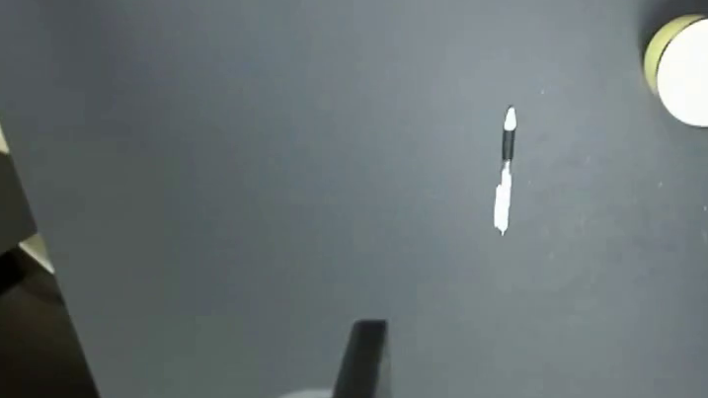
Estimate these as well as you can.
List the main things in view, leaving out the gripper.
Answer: A white and black pen and a round yellowish object with a white top are on a grey surface.
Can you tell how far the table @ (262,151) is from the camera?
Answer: About 0.796 m.
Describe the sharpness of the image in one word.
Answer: Blurry
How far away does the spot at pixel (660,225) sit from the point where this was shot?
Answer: About 0.745 m.
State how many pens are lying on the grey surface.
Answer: One pen
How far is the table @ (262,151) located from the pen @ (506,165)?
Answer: About 0.259 m.
